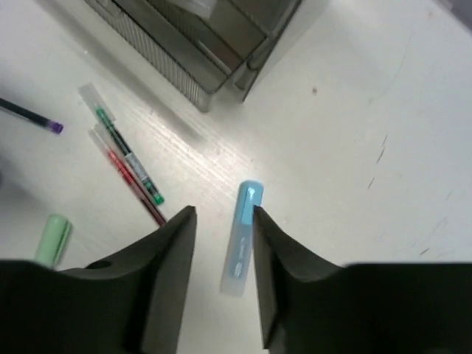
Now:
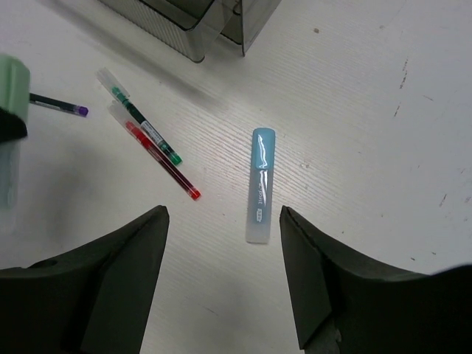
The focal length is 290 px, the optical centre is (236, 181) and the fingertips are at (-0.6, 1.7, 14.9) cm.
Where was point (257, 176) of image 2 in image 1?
[241, 231]
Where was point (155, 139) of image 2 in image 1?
[139, 174]
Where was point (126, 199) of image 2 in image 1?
[97, 234]
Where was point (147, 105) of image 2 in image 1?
[134, 135]
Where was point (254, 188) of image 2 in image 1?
[236, 242]
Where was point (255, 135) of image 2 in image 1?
[244, 187]
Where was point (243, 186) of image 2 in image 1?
[223, 236]
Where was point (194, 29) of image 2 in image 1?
[215, 92]
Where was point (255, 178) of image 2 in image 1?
[239, 233]
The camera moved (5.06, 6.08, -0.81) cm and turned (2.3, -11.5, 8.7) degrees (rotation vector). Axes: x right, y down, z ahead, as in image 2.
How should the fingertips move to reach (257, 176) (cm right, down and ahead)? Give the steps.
In image 1: (241, 231)
Lens distortion: small
With the camera's turn undone = (241, 231) rotated by (-2.3, 11.5, -8.7) degrees = (309, 239)
Shift in y = 239 - 176 = 63 px
Pixels from centre = 239 - 181 = 58 px
Depth = (focal length * move down - pixels from centre * move ahead) / shift = (290 * 6.08 - 58 * (-0.81)) / 63 = (1763.2 - (-46.98)) / 63 = 1810.18 / 63 = 28.7 cm
Right of the camera = (x - centre x) * depth / focal length = (257 - 236) * 28.7 / 290 = 2.1 cm
Down from the camera = (y - centre y) * depth / focal length = (176 - 181) * 28.7 / 290 = -0.5 cm
From the fingertips = (right, down, depth) - fingertips = (2.1, -0.5, 28.7) - (-0.6, 1.7, 14.9) = (2.7, -2.2, 13.8) cm
Would the fingertips close on that exact spot? no
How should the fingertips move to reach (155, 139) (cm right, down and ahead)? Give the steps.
In image 1: (139, 174)
Lens distortion: small
With the camera's turn undone = (139, 174) rotated by (-2.3, 11.5, -8.7) degrees = (201, 195)
Shift in y = 195 - 139 = 56 px
Pixels from centre = 195 - 181 = 14 px
Depth = (focal length * move down - pixels from centre * move ahead) / shift = (290 * 6.08 - 14 * (-0.81)) / 56 = (1763.2 - (-11.34)) / 56 = 1774.54 / 56 = 31.7 cm
Right of the camera = (x - centre x) * depth / focal length = (155 - 236) * 31.7 / 290 = -8.9 cm
Down from the camera = (y - centre y) * depth / focal length = (139 - 181) * 31.7 / 290 = -4.6 cm
From the fingertips = (right, down, depth) - fingertips = (-8.9, -4.6, 31.7) - (-0.6, 1.7, 14.9) = (-8.3, -6.3, 16.8) cm
Would the fingertips close on that exact spot? no
